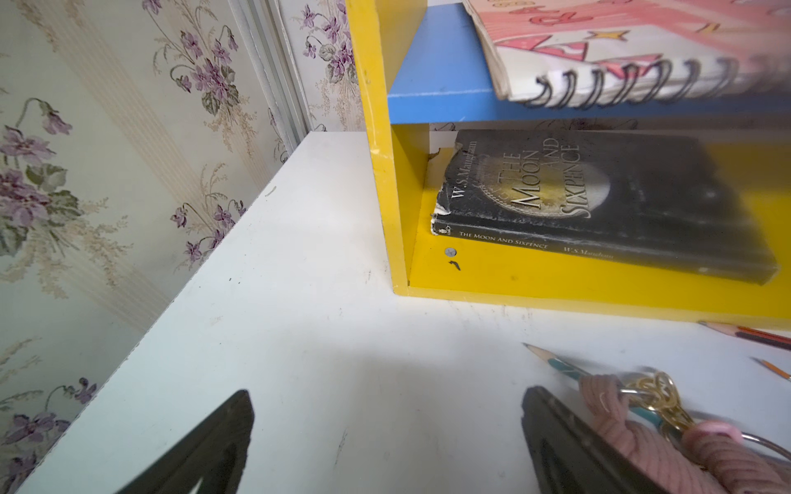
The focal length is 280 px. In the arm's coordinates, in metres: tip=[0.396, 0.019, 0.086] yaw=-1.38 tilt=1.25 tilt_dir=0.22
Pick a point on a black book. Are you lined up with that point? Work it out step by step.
Black book: at (599, 205)
Where the gripper would land if it went straight down: (404, 453)
Error right in the picture ≈ 0.162 m
Error up in the picture ≈ 0.144 m
Picture right, in the arm's axes = (cos(yaw), sin(yaw)) = (cos(-1.38), sin(-1.38)) = (0.190, -0.982)
Picture up, in the arm's axes = (-sin(yaw), cos(yaw)) = (0.982, 0.190)
Move = error right · picture right + error up · picture up = 0.162 · (0.190, -0.982) + 0.144 · (0.982, 0.190) = (0.172, -0.132) m
New position = tip + move = (0.396, 0.019) + (0.172, -0.132) = (0.568, -0.113) m
Distance to move = √(0.172² + (-0.132)²) = 0.217 m
Lined up (within 0.02 m)? 0.217 ≥ 0.02, so no
